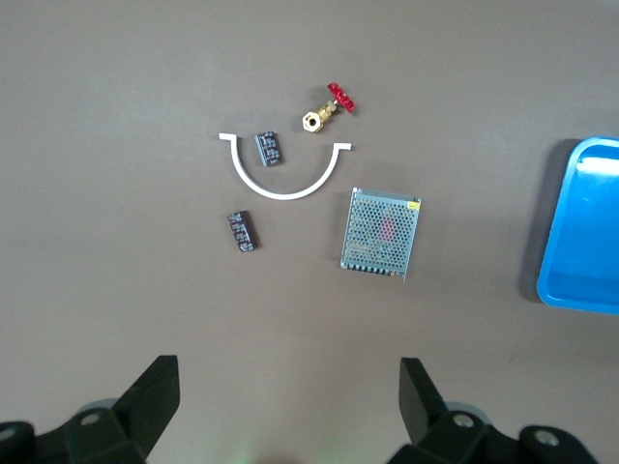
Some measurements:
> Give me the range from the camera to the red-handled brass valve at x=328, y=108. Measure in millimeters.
Somewhere near 542 mm.
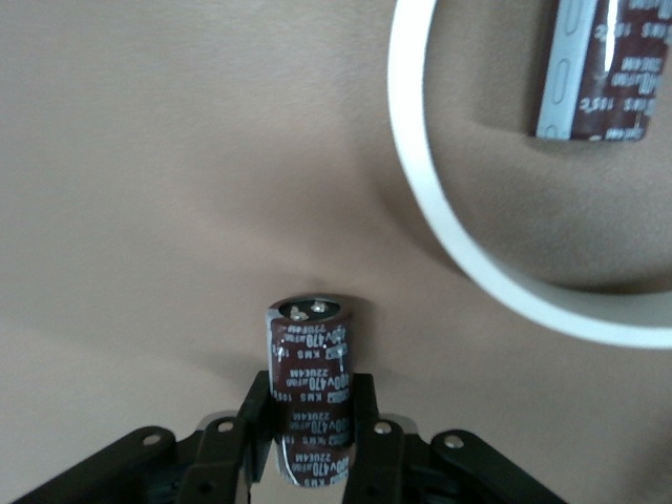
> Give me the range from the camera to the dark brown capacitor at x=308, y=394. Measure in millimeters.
Somewhere near 134 mm.
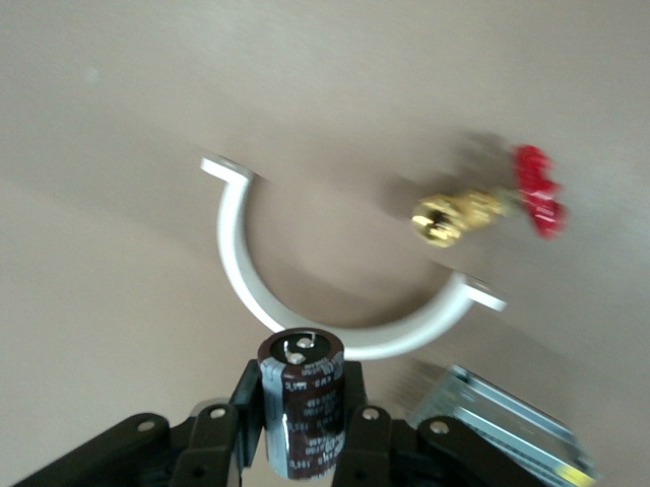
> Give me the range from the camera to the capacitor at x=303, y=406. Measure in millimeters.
Somewhere near 132 mm.
